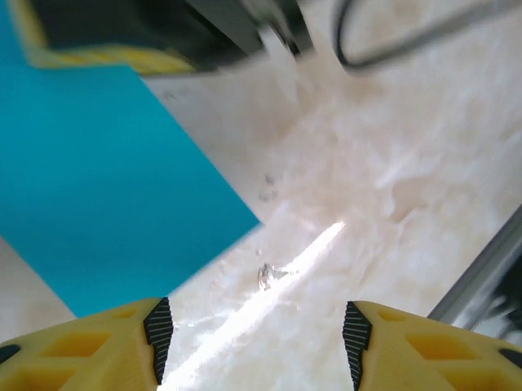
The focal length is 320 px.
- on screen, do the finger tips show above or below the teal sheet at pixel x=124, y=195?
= below
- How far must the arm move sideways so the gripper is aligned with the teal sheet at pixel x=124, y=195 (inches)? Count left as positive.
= 1.9
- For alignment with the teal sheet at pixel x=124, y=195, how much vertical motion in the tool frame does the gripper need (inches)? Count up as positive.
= 0.9
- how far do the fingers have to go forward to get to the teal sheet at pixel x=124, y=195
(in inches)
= 1.3
